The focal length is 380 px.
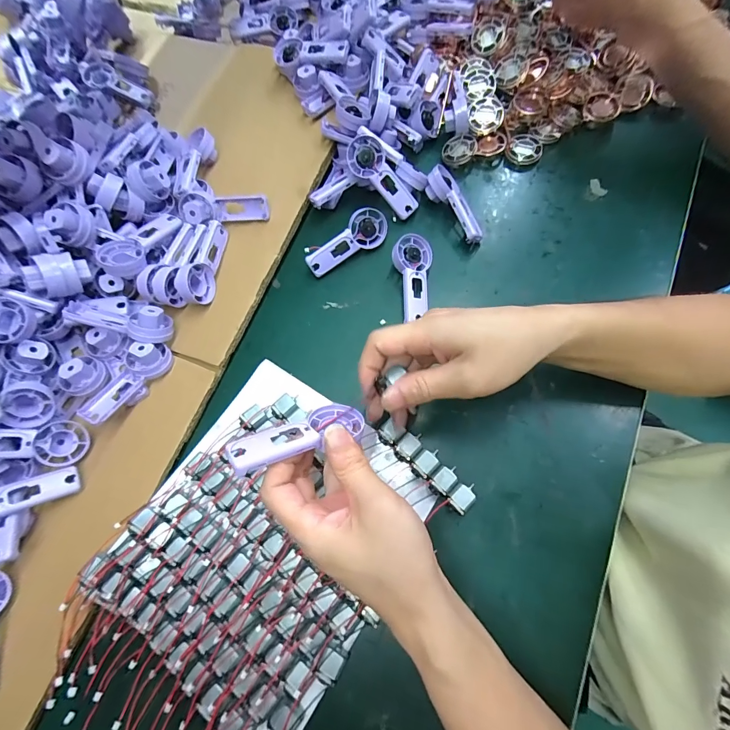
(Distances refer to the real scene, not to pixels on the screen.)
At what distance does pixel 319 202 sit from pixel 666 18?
1.149 feet

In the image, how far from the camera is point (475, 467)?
13.09 inches

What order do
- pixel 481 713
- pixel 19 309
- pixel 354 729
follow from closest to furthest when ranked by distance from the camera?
1. pixel 481 713
2. pixel 354 729
3. pixel 19 309

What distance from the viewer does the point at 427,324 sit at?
25.6cm

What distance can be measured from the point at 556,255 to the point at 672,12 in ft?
0.706

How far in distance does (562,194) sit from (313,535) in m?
0.424

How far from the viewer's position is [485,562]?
11.95 inches

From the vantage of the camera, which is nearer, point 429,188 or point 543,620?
point 543,620

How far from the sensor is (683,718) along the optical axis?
21.4cm

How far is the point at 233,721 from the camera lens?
0.273m

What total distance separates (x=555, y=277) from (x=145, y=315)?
406 millimetres

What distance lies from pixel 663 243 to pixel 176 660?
573 millimetres

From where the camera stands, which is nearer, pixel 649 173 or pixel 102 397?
pixel 102 397

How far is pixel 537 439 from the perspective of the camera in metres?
0.331

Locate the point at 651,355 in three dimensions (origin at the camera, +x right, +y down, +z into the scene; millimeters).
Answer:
(212, -7, 278)

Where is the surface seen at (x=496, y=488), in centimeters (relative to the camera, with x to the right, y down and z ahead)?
(11.4, 10.7, 32.6)

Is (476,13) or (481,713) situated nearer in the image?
(481,713)

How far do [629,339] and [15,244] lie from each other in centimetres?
52.3

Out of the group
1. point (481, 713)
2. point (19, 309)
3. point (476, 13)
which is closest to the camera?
point (481, 713)

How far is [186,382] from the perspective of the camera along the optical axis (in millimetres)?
370

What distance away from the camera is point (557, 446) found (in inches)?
12.92

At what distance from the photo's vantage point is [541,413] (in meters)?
0.334

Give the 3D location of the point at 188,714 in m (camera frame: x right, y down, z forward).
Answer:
(-0.130, 0.257, 0.277)
